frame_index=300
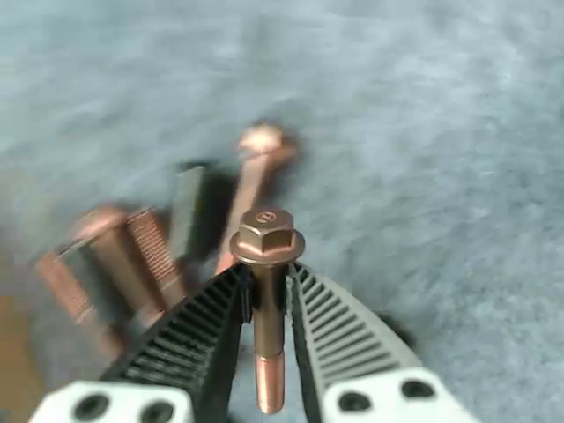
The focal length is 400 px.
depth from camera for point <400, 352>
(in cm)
8.6
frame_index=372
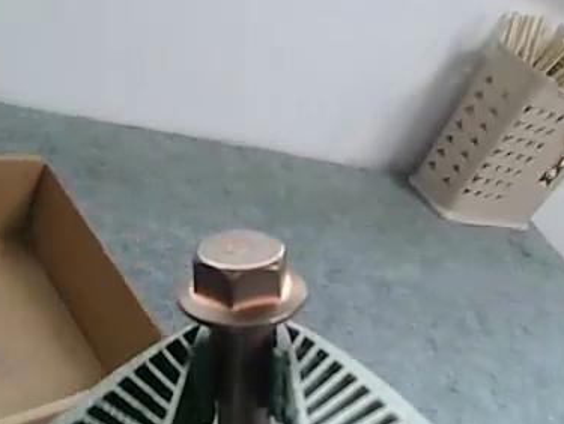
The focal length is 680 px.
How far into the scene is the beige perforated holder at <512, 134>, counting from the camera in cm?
60.2
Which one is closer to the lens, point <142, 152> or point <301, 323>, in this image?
point <301, 323>
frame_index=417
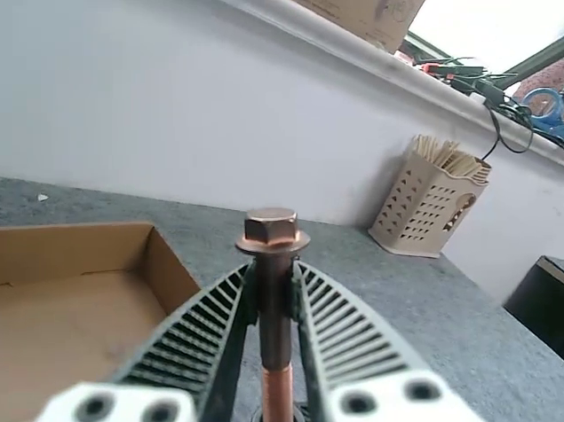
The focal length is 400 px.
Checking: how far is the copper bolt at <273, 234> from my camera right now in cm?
10.5
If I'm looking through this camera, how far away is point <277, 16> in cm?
42.1
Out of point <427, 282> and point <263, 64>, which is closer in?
point <263, 64>
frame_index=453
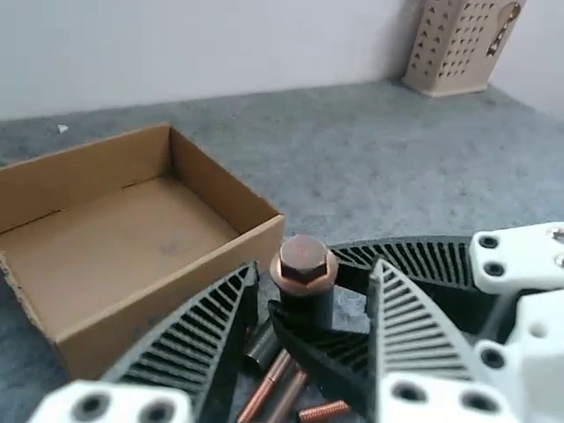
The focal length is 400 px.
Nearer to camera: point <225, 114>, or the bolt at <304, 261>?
bolt at <304, 261>
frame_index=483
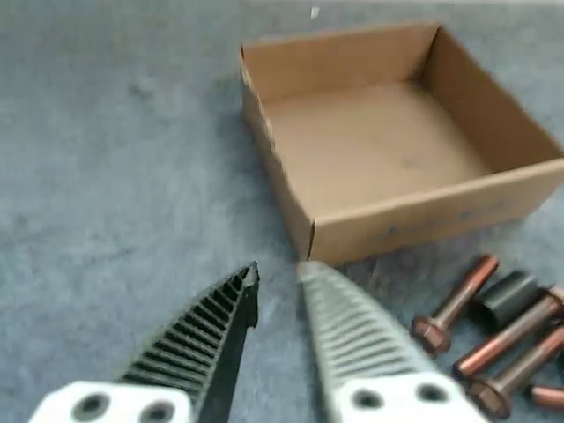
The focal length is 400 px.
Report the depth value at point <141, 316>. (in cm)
20.8
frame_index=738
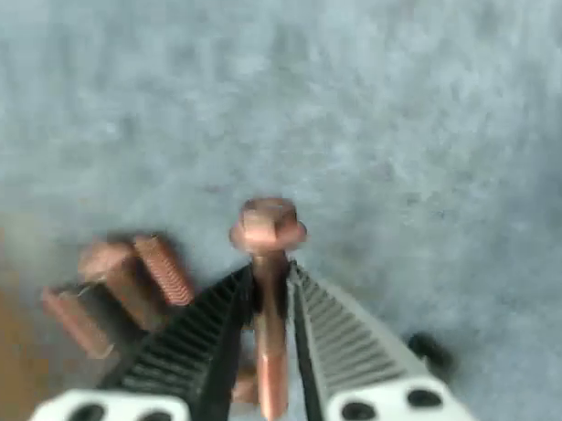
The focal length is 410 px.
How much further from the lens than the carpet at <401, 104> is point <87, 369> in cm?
4.7
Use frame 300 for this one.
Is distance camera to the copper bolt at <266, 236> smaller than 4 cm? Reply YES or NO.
NO
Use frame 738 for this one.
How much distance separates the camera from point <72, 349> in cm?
17.2
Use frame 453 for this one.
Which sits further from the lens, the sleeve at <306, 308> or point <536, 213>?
point <536, 213>
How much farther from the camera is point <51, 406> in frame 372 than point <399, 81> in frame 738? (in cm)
11.6
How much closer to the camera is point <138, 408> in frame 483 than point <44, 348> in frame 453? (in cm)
16.0
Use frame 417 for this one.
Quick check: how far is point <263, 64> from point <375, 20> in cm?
15.9
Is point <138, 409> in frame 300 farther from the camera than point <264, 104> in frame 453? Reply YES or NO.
NO
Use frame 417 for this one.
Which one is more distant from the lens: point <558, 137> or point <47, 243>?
point <558, 137>
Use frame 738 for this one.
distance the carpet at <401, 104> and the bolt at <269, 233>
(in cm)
6.1
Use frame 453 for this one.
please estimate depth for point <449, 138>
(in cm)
48.5
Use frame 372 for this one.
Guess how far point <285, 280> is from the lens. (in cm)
11.7
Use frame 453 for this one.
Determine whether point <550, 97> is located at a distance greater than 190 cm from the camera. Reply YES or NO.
NO
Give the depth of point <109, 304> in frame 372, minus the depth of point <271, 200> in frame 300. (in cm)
17.7
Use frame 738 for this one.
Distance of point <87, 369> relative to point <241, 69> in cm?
13.9
